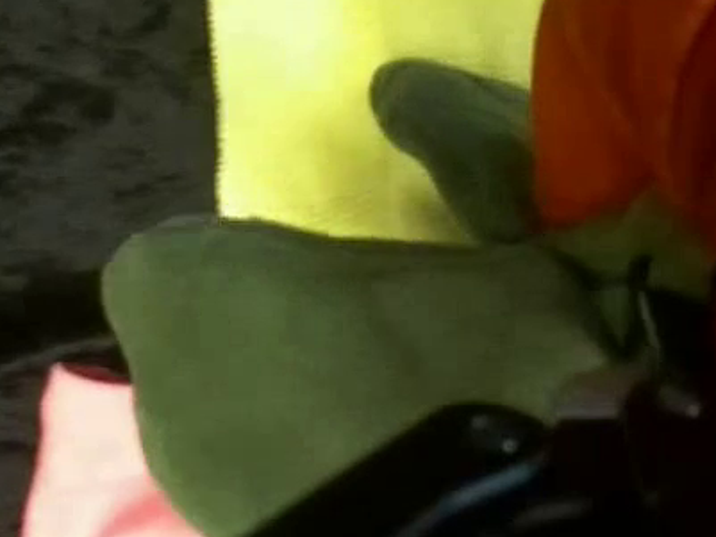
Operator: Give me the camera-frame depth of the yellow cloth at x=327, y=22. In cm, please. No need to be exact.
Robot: It's about 29 cm away.
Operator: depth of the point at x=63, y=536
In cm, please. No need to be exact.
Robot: I'd say 36 cm.
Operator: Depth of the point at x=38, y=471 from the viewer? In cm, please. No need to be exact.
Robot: It's roughly 36 cm from the lens.
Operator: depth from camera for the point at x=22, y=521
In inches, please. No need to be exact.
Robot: It's about 15 in away.
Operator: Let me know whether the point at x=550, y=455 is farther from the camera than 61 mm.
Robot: yes
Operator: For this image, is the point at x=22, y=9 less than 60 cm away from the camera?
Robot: yes
